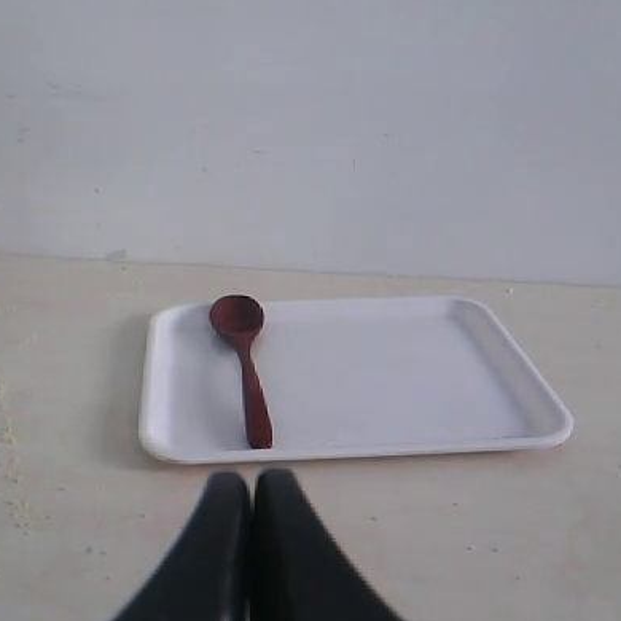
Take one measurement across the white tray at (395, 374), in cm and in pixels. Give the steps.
Physical size ≈ 26.3 cm
Opposite edges: (143, 386), (538, 372)
Apparent size = sqrt((538 - 143)^2 + (386 - 372)^2) = 395 px
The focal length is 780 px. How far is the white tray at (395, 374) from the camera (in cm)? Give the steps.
Depth = focal length * physical size / apparent size = 780 * 26.3 / 395 = 51.9 cm
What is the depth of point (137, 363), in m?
0.558
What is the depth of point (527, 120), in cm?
61.2
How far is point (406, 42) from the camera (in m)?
0.596
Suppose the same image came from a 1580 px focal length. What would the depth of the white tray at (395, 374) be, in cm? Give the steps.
Depth = focal length * physical size / apparent size = 1580 * 26.3 / 395 = 105.2 cm
